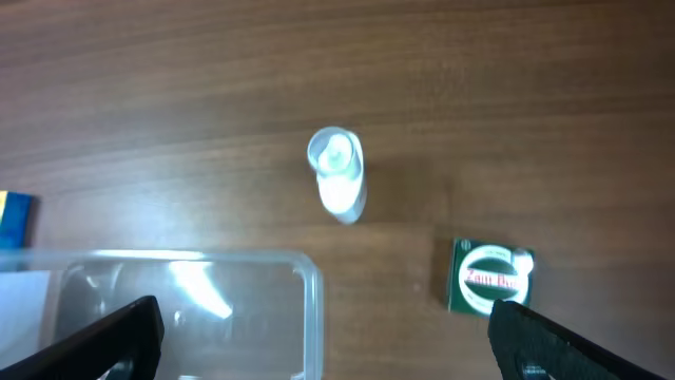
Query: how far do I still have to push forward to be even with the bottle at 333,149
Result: 5.3 inches
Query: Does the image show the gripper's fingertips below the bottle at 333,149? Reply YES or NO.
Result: YES
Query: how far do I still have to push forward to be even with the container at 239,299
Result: 7.4 inches
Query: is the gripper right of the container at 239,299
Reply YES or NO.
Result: YES
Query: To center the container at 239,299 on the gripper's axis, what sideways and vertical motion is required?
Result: 3.7 inches to the left, then 6.6 inches down
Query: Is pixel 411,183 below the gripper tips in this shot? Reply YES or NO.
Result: NO
